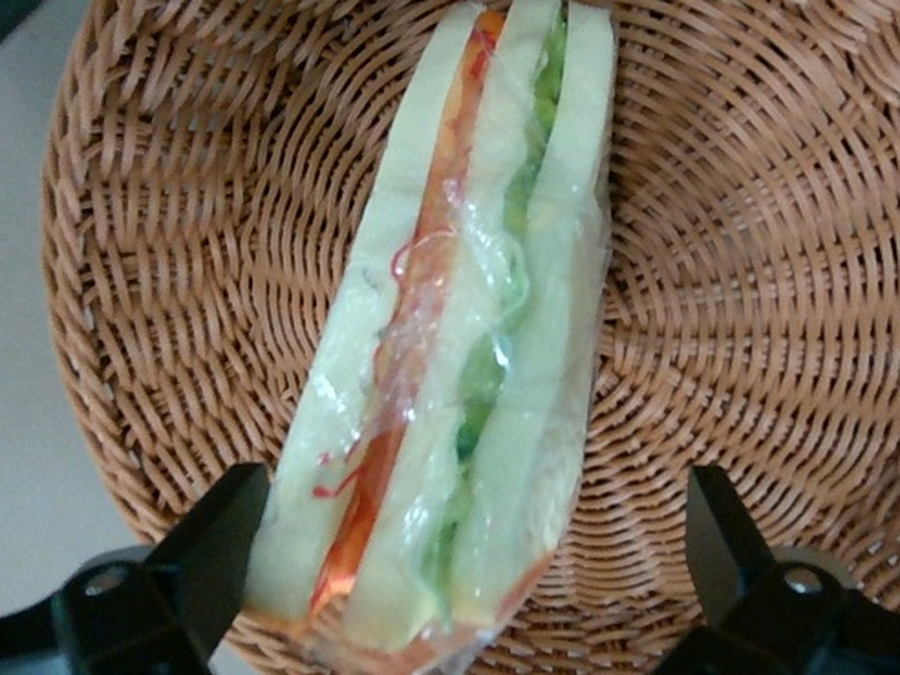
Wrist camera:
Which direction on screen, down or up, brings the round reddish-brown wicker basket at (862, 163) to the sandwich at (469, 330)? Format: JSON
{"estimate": "down"}
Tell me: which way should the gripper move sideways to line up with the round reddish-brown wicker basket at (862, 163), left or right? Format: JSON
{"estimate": "right"}
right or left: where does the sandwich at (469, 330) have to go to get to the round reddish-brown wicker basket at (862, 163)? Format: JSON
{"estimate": "right"}
